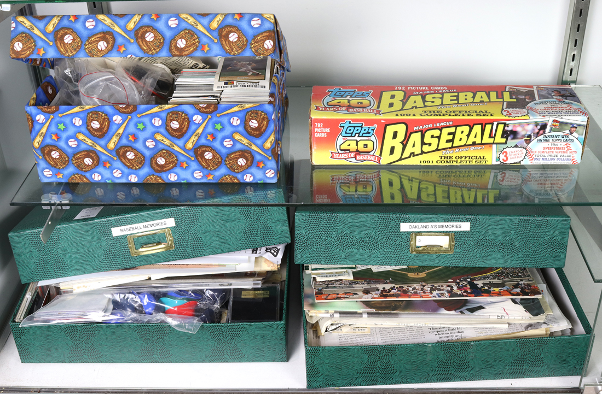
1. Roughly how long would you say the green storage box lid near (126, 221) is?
340mm
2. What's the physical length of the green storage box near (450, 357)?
352mm
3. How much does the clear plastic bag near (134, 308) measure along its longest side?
272mm
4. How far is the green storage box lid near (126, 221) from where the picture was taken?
963mm
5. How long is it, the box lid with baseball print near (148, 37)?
306mm
